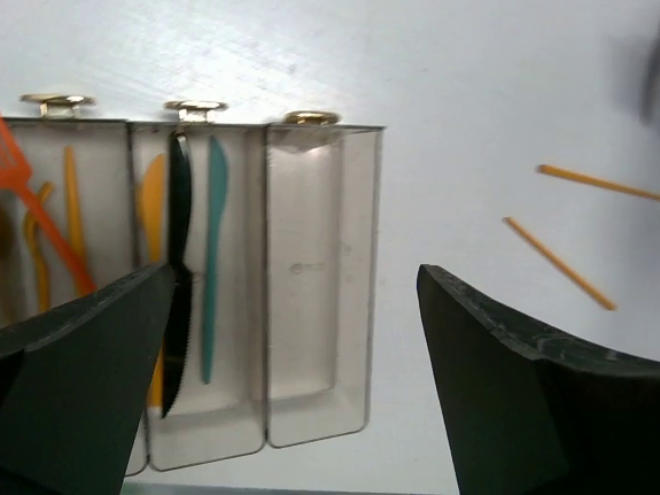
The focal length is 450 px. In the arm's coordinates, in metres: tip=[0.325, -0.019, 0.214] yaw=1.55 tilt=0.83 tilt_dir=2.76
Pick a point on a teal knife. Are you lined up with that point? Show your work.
Teal knife: at (212, 254)
Where the gripper would land if lowered straight down: (207, 214)
Error right in the picture ≈ 0.004 m
Error up in the picture ≈ -0.030 m
Picture right, in the arm's axes = (cos(yaw), sin(yaw)) = (cos(1.55), sin(1.55)) = (0.021, 1.000)
Picture up, in the arm's axes = (-sin(yaw), cos(yaw)) = (-1.000, 0.021)
Move = error right × picture right + error up × picture up = 0.004 × (0.021, 1.000) + (-0.030) × (-1.000, 0.021) = (0.030, 0.003) m
Goal = tip + move = (0.325, -0.019) + (0.030, 0.003) = (0.355, -0.016) m
Length of the move = √(0.030² + 0.003²) = 0.030 m
Lined up (within 0.02 m)? 0.030 ≥ 0.02, so no
